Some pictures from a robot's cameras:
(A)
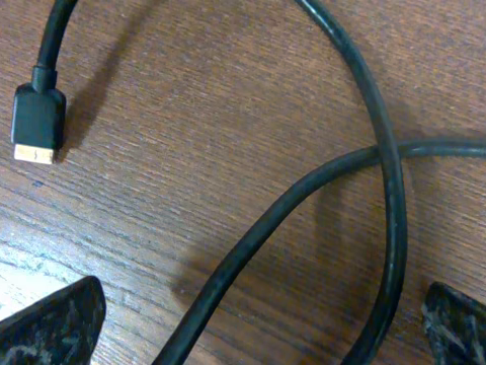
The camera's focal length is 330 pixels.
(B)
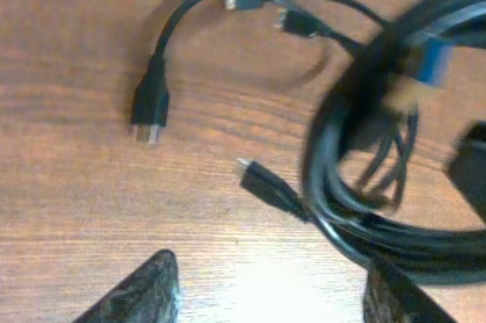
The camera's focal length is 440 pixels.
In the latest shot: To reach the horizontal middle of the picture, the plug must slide right.
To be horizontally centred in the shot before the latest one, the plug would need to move right.
